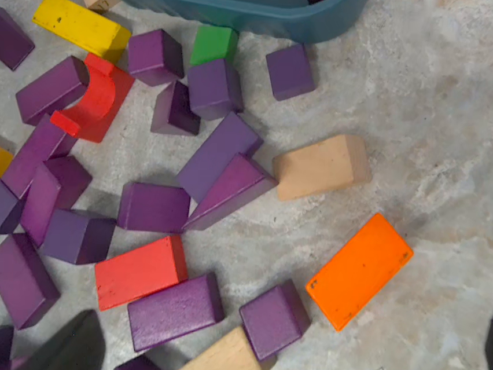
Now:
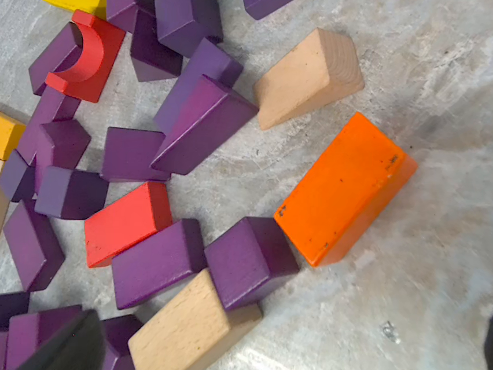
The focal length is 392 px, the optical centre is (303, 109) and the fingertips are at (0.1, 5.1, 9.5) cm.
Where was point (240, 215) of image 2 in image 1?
[259, 273]
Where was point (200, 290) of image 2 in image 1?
[235, 344]
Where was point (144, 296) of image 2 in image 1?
[162, 341]
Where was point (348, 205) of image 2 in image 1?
[369, 286]
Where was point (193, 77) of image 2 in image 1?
[226, 150]
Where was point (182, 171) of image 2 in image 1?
[201, 228]
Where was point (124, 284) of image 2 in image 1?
[142, 330]
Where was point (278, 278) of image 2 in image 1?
[302, 334]
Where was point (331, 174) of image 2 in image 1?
[356, 259]
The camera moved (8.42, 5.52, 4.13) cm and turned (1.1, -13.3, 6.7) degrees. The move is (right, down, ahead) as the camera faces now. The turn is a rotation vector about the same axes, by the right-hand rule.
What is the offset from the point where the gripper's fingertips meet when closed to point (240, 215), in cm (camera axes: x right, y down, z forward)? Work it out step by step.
Match in image 1: (259, 273)
Lens distortion: small
Corrected for the turn = (259, 273) rotated by (-1.1, 13.3, -6.7) degrees = (370, 282)
Disparity in x = 370 − 240 = 130 px
Pixels from centre = 370 − 303 = 67 px
Depth = (focal length × move right − pixels from centre × move ahead) / disparity = (392 × 8.42 − 67 × 4.13) / 130 = (3300.64 − 276.71) / 130 = 3023.93 / 130 = 23.3 cm
Right of the camera ≈ -3.7 cm
Down from the camera ≈ 5.8 cm
Offset = (right, down, depth) − fingertips = (-3.7, 5.8, 23.3) − (0.1, 5.1, 9.5) = (-3.8, 0.7, 13.8) cm
Between the fingers? no
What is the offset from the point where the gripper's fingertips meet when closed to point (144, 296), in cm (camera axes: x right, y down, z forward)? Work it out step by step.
Match in image 1: (162, 341)
Lens distortion: small
Corrected for the turn = (162, 341) rotated by (-1.1, 13.3, -6.7) degrees = (284, 349)
Disparity in x = 284 − 144 = 140 px
Pixels from centre = 284 − 303 = -19 px
Depth = (focal length × move right − pixels from centre × move ahead) / disparity = (392 × 8.42 − (-19) × 4.13) / 140 = (3300.64 − (-78.47)) / 140 = 3379.11 / 140 = 24.1 cm
Right of the camera ≈ -9.7 cm
Down from the camera ≈ 10.8 cm
Offset = (right, down, depth) − fingertips = (-9.7, 10.8, 24.1) − (0.1, 5.1, 9.5) = (-9.8, 5.7, 14.6) cm
Between the fingers? no
